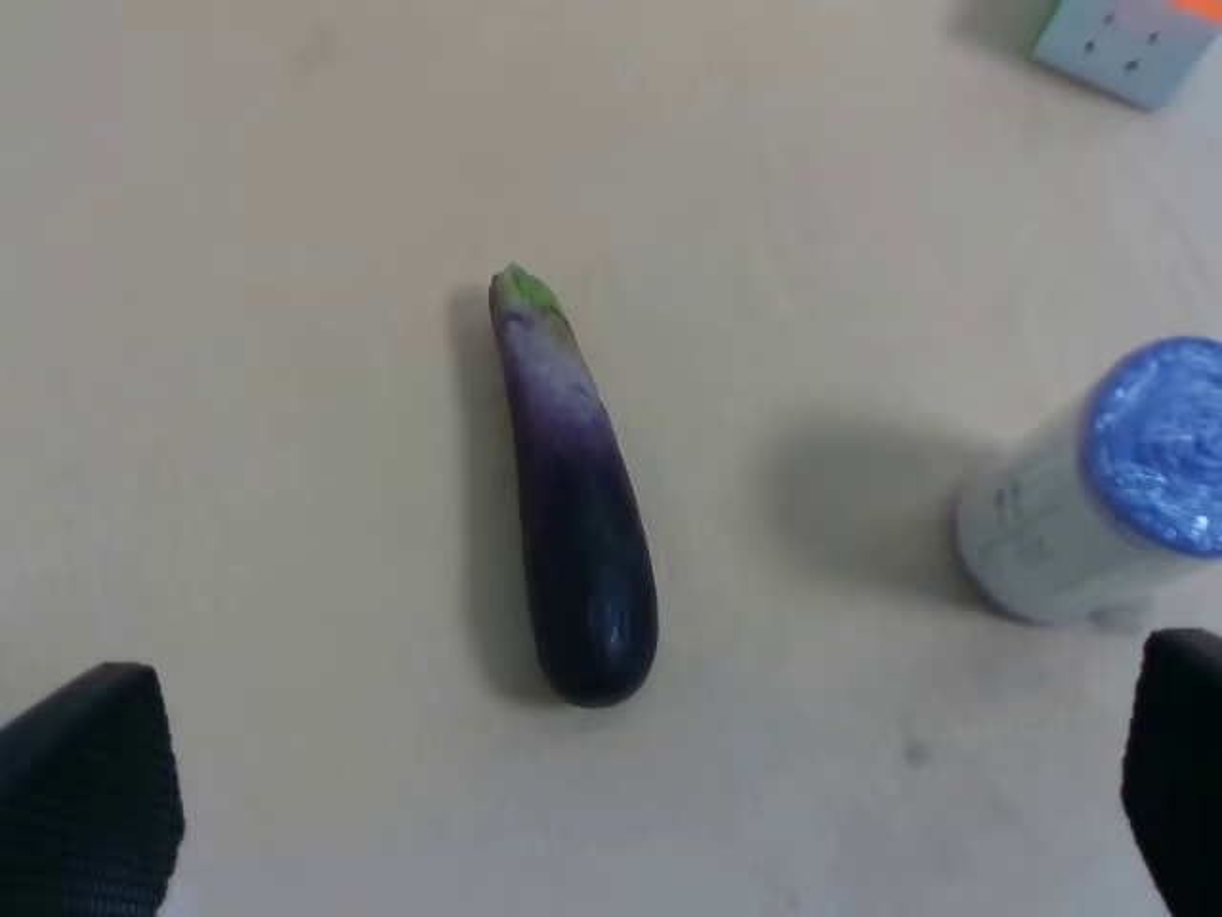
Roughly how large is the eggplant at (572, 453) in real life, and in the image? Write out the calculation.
True span: about 14.4 cm
Opposite edges: (552, 294), (606, 705)
Span in pixels = sqrt((606 - 552)^2 + (705 - 294)^2) = 415 px
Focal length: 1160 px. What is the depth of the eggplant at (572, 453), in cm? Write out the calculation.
Depth = focal length * true span / span in pixels = 1160 * 14.4 / 415 = 40.3 cm
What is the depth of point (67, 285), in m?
0.433
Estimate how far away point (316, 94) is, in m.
0.460
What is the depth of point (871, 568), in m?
0.419
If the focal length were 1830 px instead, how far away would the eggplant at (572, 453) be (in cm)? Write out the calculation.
Depth = focal length * true span / span in pixels = 1830 * 14.4 / 415 = 63.5 cm
